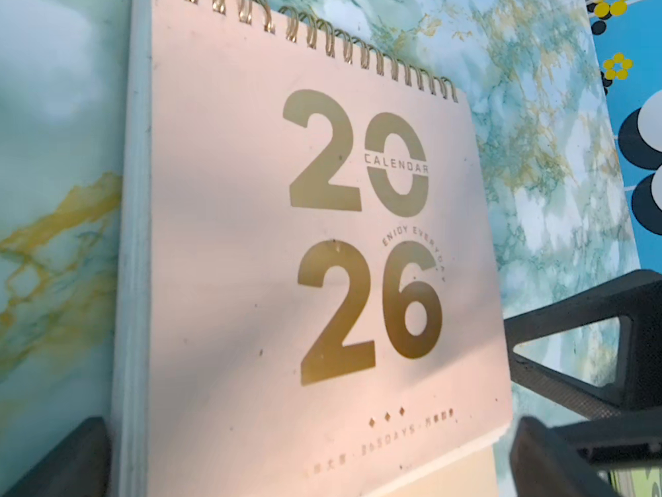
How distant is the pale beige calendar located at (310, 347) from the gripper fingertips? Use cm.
roughly 3.2 cm

